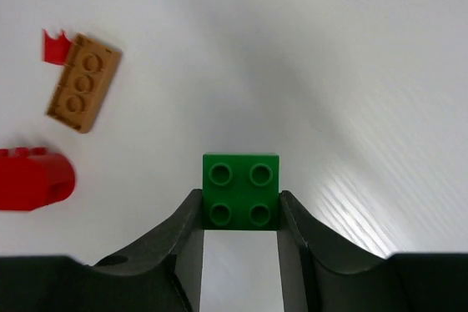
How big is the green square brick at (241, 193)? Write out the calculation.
Real size ≈ 3.2 cm
Edge pixels: (241, 153), (241, 229)
Apparent size = 229 − 153 = 76 px
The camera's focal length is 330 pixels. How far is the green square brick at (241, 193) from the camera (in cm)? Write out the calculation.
Distance from the camera = focal length × real size ÷ apparent size = 330 × 3.2 ÷ 76 = 13.9 cm
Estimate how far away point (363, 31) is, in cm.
21.3
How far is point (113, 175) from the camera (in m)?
0.244
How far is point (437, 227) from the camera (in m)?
0.216
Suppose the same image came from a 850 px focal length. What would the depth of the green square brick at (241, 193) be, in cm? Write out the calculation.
Distance from the camera = focal length × real size ÷ apparent size = 850 × 3.2 ÷ 76 = 35.8 cm
